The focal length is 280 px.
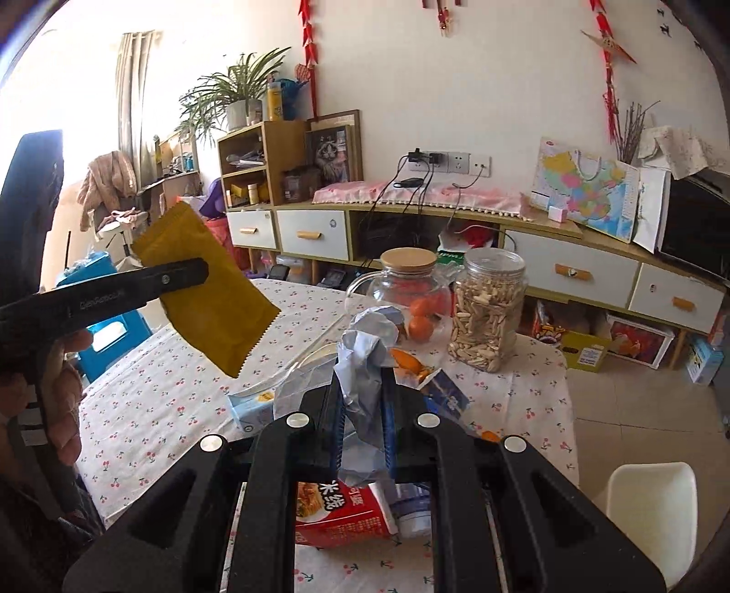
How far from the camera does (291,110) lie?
44.70 inches

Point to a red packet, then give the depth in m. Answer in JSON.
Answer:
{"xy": [337, 511], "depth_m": 0.169}

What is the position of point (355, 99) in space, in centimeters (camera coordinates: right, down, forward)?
(-4.3, -89.5, 103.9)

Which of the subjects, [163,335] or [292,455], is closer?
[292,455]

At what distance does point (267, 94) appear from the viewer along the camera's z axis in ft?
3.310

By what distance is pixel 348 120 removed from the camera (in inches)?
43.18

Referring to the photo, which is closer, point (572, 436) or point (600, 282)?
point (572, 436)

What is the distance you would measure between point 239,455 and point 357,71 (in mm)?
1389

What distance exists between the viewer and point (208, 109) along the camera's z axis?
1102mm

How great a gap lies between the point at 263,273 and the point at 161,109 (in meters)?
2.256

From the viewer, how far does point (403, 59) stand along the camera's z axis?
0.849 meters

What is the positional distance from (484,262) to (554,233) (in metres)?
0.545

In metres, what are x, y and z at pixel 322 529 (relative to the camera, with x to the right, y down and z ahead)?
(-0.033, 0.177, 0.159)

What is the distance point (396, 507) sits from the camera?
17.8 cm

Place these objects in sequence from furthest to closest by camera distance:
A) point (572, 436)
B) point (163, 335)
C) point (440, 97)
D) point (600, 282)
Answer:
1. point (440, 97)
2. point (600, 282)
3. point (163, 335)
4. point (572, 436)

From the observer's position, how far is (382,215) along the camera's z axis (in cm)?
102.3

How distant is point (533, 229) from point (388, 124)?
0.745m

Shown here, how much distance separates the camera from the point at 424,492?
181 mm
